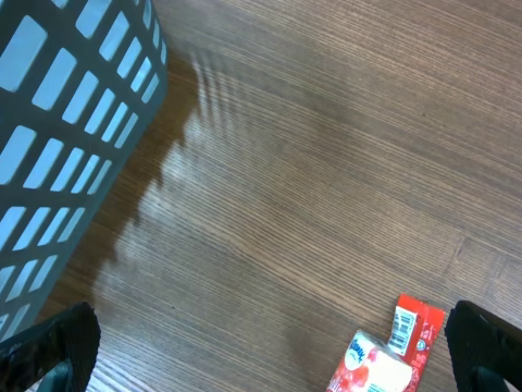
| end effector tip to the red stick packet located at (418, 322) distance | 21.6 cm |
